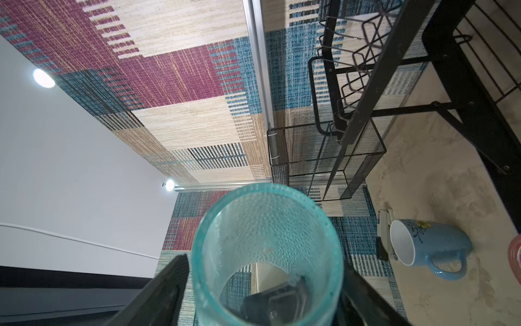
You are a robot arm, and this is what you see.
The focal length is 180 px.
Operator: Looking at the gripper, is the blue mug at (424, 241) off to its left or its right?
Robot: Right.
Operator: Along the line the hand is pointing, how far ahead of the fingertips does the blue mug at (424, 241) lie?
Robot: Approx. 185 millimeters.
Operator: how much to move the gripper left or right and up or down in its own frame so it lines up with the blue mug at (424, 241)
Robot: Right: 312 millimeters / down: 192 millimeters.
